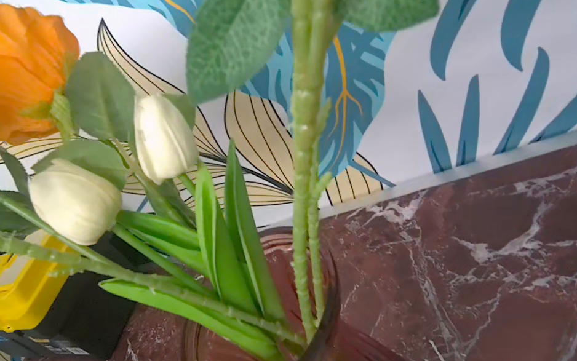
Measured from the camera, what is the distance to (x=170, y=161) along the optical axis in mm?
208

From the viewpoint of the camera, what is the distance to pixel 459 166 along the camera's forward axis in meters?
0.53

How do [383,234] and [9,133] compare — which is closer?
[9,133]

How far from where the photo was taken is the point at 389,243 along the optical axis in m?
0.48

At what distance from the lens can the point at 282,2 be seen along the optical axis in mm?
91

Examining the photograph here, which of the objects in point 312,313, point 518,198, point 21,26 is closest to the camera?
point 312,313

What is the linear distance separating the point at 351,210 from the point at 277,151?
120mm

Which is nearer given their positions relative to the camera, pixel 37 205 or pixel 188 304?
pixel 37 205

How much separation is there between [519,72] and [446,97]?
0.07 metres

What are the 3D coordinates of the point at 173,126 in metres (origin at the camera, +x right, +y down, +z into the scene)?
(-0.060, -0.026, 0.206)

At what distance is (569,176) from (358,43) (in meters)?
0.24

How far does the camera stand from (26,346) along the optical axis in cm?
66.2

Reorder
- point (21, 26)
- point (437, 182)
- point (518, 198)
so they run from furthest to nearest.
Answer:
point (437, 182) → point (518, 198) → point (21, 26)

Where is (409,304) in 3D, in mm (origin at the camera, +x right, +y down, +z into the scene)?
(117, 114, 425)

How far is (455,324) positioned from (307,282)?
0.880ft

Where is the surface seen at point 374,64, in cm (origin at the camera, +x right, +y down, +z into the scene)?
(9.0, -11.8, 46.4)

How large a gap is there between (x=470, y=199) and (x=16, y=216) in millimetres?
426

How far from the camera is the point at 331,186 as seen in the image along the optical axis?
58.1 cm

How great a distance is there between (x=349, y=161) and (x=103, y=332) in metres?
0.43

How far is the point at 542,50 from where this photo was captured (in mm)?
434

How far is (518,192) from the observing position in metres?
0.44

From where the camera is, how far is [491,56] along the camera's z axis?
44.4cm

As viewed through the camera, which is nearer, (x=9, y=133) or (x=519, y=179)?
(x=9, y=133)
